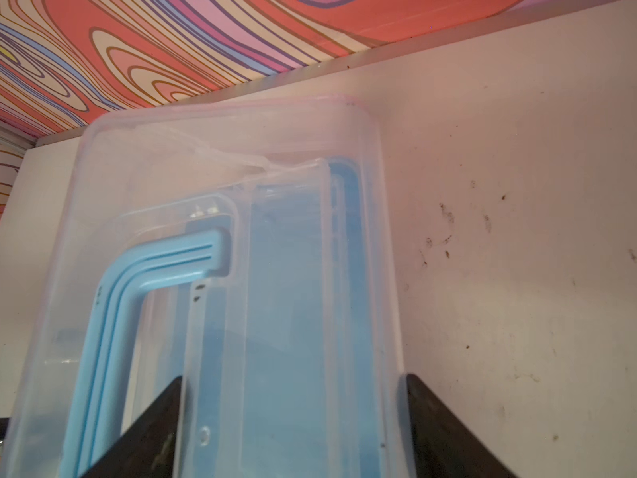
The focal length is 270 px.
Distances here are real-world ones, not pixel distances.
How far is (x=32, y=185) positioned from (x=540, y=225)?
785 mm

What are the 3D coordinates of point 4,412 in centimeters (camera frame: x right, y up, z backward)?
(-45.0, -23.2, -33.7)

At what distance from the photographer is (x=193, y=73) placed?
361 mm

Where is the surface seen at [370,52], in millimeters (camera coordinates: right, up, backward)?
(55, 194, -305)

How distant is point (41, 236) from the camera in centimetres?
42.0

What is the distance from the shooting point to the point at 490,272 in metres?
0.202

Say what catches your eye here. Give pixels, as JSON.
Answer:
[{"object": "blue handle", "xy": [110, 315]}]

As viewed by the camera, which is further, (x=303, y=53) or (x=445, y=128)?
(x=303, y=53)

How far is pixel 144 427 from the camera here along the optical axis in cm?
6.6

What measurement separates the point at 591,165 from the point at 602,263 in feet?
0.208

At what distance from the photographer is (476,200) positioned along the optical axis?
0.713ft

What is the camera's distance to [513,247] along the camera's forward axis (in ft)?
0.661

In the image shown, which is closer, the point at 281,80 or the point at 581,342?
the point at 581,342

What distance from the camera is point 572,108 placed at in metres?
0.214

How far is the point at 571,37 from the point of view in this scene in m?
0.228

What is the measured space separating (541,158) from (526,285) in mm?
88

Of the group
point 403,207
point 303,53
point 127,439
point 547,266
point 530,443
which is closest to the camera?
point 127,439

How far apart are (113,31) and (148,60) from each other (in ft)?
0.145
